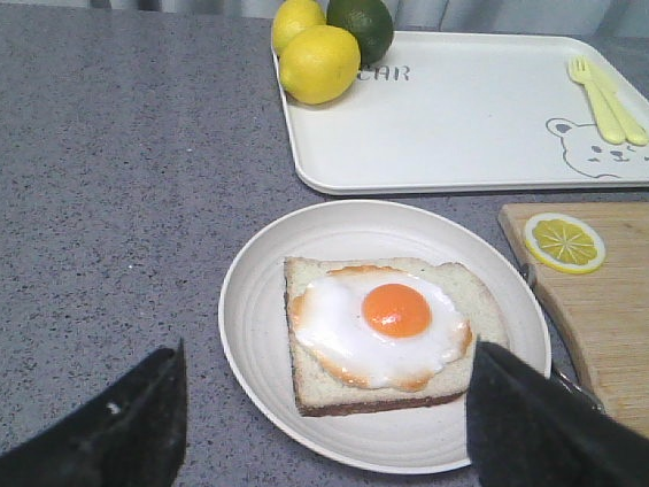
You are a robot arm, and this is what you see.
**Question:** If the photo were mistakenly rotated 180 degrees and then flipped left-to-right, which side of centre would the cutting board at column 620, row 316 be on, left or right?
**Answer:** Right.

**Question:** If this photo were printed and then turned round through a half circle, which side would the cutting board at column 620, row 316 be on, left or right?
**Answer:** Left.

